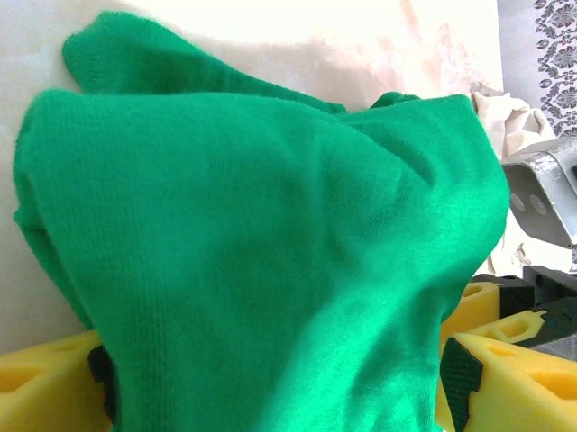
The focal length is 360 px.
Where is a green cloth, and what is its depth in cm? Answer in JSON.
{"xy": [267, 247], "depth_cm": 8.6}
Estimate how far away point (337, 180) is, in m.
0.09
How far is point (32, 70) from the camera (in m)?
0.09
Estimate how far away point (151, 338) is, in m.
0.07
